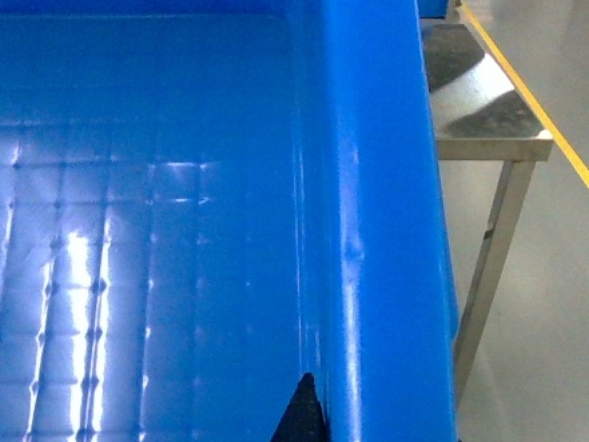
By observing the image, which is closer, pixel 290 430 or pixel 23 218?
pixel 290 430

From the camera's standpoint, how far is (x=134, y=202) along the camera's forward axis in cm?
25.1

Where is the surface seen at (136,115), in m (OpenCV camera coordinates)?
(-0.076, -0.050, 0.266)

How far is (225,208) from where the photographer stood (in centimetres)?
24.9

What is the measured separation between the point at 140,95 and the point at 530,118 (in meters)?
0.757

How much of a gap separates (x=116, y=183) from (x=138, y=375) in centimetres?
9.0

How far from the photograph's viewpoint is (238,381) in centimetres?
21.9

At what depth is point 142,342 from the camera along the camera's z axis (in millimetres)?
227

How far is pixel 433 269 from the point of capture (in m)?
0.073

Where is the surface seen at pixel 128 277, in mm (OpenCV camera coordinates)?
(-73, 25, 238)

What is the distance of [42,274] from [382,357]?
21.0 cm

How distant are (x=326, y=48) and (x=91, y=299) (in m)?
0.184

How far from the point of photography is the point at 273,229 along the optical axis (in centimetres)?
24.5

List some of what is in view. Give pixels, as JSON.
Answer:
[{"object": "steel table", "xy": [488, 119]}]

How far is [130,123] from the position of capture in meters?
0.265

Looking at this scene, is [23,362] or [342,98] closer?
[342,98]

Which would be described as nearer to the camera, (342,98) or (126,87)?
(342,98)

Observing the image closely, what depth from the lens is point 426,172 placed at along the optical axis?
0.079 metres
